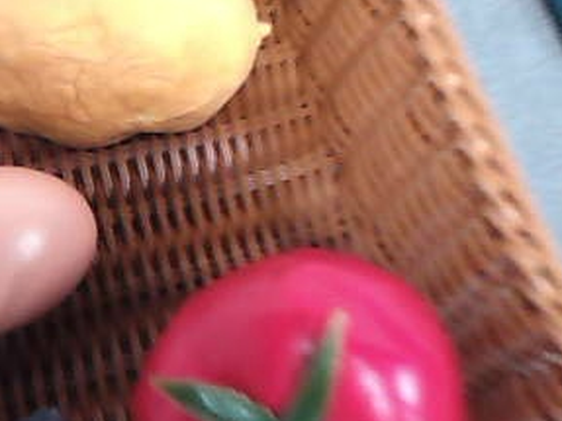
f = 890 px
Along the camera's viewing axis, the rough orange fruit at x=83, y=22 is 237 mm out.
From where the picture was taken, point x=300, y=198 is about 280 mm away.
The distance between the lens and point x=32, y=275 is 235 mm.
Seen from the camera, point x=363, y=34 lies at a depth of 267 mm.
